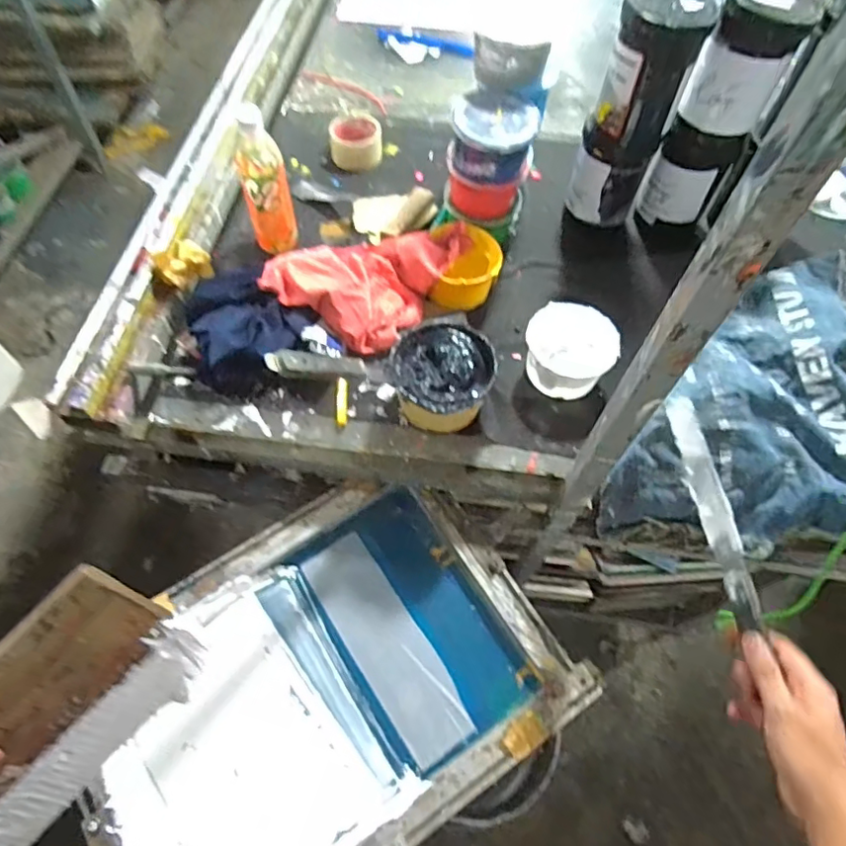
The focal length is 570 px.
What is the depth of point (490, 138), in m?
0.74
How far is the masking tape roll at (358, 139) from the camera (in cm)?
100.6
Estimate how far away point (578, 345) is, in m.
0.73
